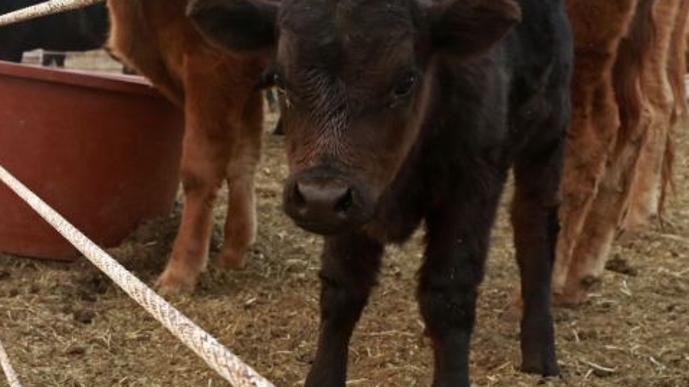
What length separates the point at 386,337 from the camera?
130 inches

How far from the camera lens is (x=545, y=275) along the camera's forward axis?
3.20 metres

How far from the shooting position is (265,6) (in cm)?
203

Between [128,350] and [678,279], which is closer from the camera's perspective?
[128,350]

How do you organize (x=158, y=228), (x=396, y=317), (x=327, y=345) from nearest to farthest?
(x=327, y=345)
(x=396, y=317)
(x=158, y=228)

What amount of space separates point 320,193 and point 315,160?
0.10m

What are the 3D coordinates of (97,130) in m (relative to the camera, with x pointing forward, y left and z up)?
(3.83, 1.09, 0.28)

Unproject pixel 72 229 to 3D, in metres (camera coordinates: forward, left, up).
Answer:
(1.60, 0.50, -0.07)

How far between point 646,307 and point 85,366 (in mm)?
2393

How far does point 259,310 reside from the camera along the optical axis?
356cm

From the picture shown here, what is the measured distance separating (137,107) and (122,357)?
1.43m

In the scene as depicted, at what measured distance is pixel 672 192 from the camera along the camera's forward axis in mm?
6255

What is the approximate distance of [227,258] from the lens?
13.7ft

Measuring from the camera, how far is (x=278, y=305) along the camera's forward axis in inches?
143

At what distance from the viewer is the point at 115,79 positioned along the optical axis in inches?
153

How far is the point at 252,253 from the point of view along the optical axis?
443cm

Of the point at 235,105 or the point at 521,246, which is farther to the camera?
the point at 235,105

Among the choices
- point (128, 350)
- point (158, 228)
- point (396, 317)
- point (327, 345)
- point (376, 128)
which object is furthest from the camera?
point (158, 228)

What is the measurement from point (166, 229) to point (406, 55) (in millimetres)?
2675

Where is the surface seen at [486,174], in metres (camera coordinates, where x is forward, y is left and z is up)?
(2.47, -0.37, 0.05)

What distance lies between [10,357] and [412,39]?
1.67m

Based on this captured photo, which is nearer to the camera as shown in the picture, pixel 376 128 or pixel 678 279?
pixel 376 128

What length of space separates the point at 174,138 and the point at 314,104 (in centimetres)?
254
